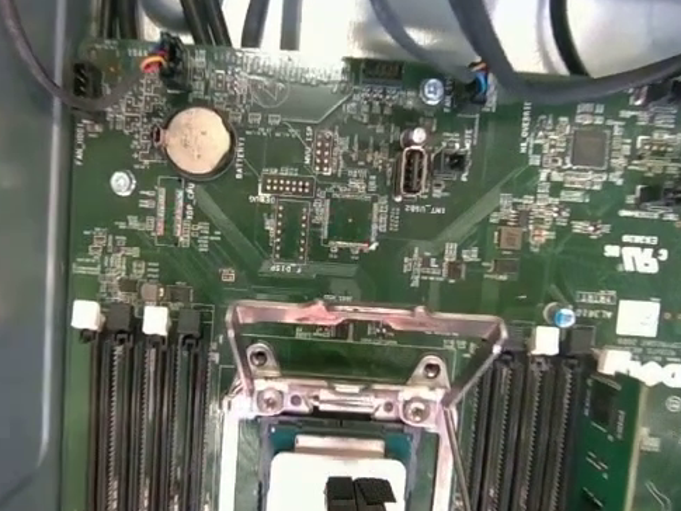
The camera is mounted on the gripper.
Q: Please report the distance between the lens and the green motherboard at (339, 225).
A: The camera is 180 mm from the green motherboard at (339, 225).
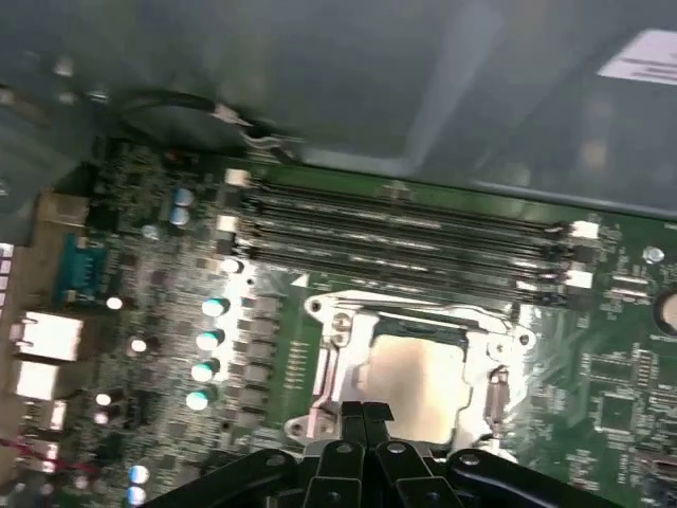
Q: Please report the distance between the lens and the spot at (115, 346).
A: The camera is 195 mm from the spot at (115, 346).
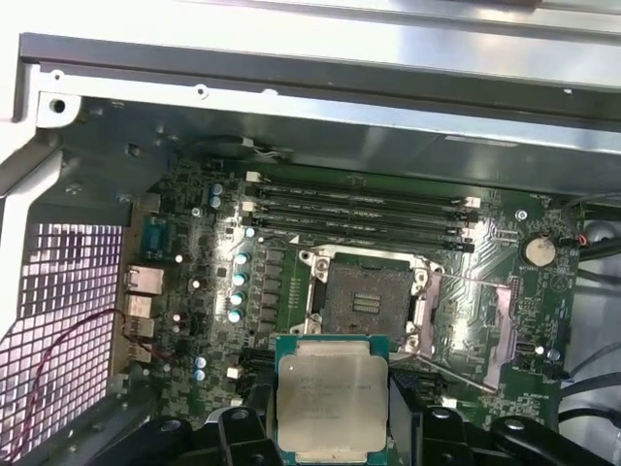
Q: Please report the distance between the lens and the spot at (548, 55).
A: The camera is 289 mm from the spot at (548, 55).
